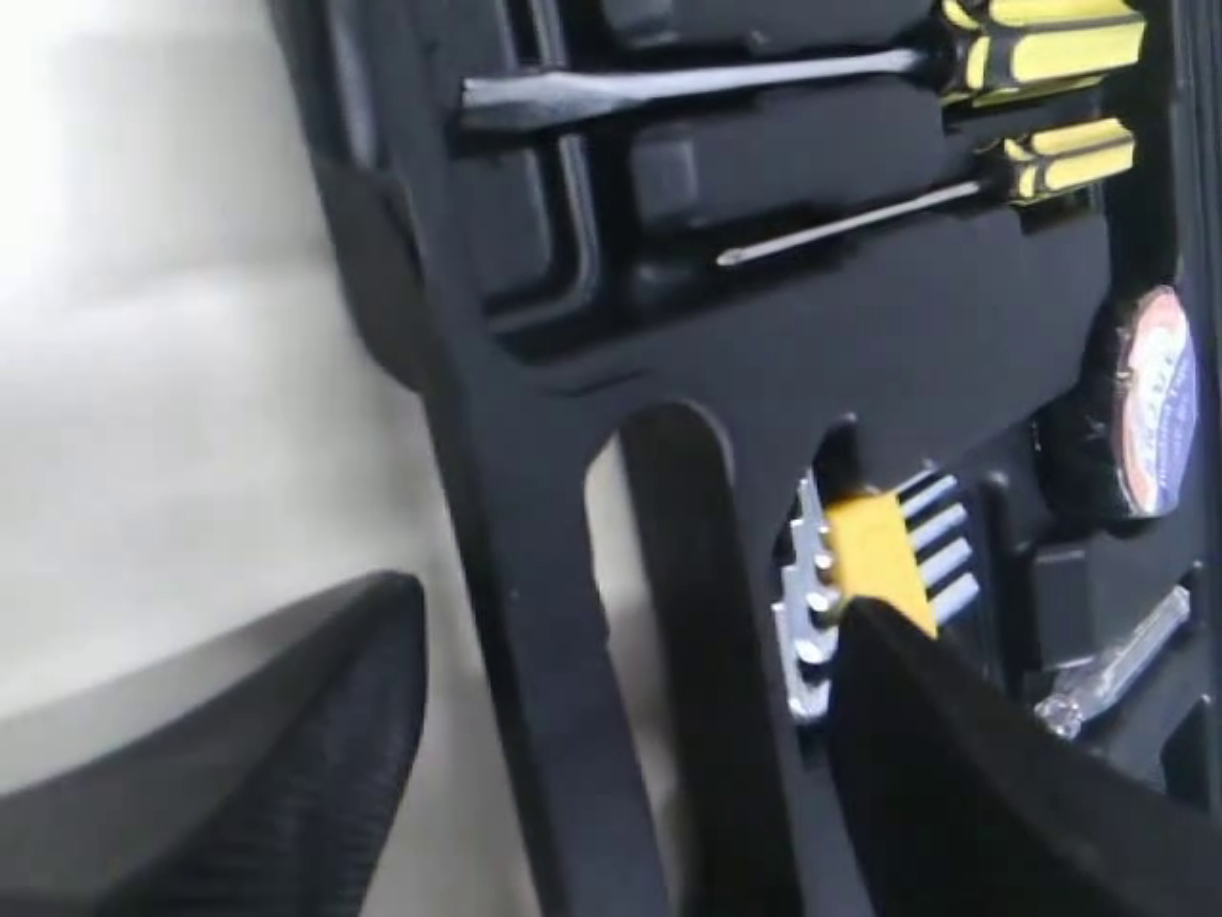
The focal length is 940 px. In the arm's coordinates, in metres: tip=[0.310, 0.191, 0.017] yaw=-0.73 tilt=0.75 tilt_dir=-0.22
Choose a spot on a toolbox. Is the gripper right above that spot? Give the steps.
Toolbox: at (541, 277)
Going straight down, the gripper lands at: (621, 684)
Gap right in the picture ~ -0.003 m
Gap up in the picture ~ 0.053 m
Picture right, in the arm's axes = (cos(yaw), sin(yaw)) = (cos(-0.73), sin(-0.73)) = (0.745, -0.667)
Picture up, in the arm's axes = (-sin(yaw), cos(yaw)) = (0.667, 0.745)
Move = gap right * picture right + gap up * picture up = -0.003 * (0.745, -0.667) + 0.053 * (0.667, 0.745) = (0.033, 0.041) m
Goal = tip + move = (0.310, 0.191) + (0.033, 0.041) = (0.343, 0.232) m
Distance to move = sqrt(0.033**2 + 0.041**2) = 0.053 m
Lined up (within 0.02 m)? 0.053 >= 0.02, so no
